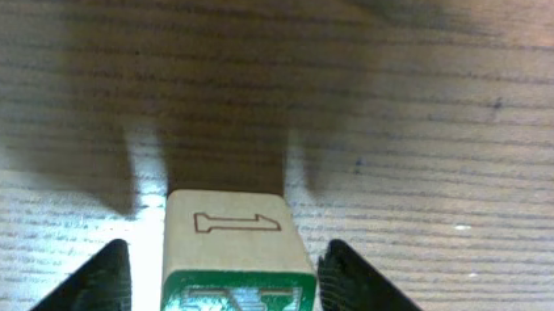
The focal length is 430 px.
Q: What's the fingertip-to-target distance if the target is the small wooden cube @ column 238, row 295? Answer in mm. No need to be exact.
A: Approximately 17 mm
